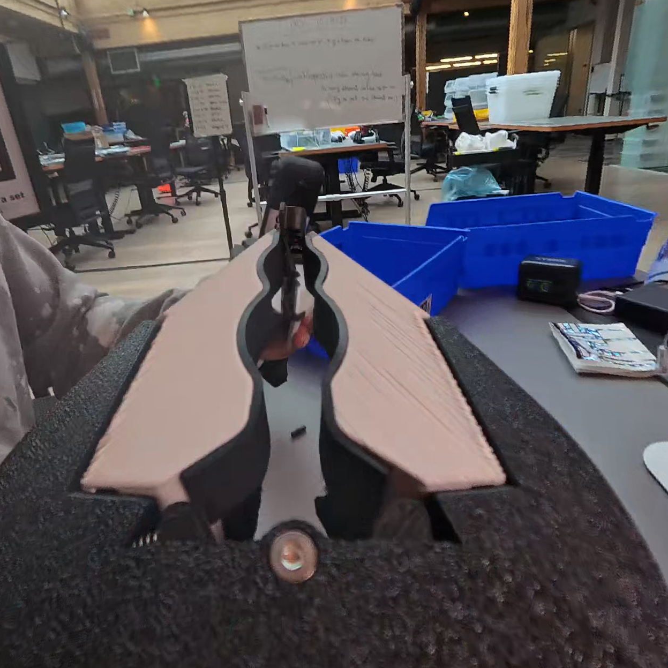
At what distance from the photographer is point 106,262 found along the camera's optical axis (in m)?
3.398

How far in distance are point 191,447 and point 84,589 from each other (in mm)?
22

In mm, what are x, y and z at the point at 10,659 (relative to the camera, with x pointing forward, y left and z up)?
(46, 33, -32)

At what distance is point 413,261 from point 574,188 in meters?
4.294

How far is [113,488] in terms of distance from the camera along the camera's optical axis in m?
0.064

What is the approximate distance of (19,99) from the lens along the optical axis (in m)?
0.665

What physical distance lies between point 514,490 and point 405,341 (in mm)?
34

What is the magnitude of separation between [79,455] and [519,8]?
19.776 ft

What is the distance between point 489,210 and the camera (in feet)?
2.760

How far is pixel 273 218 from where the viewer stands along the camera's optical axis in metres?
0.397

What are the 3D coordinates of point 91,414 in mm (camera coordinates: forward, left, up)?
(73, 41, -13)

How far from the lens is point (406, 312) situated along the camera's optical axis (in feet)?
0.328

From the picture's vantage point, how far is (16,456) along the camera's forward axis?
2.61 inches

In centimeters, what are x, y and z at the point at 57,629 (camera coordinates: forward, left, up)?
(4.8, 2.9, -3.1)

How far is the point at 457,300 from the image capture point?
673mm

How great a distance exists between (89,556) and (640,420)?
0.477 metres

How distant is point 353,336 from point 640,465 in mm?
382

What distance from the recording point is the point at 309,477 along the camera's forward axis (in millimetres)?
380
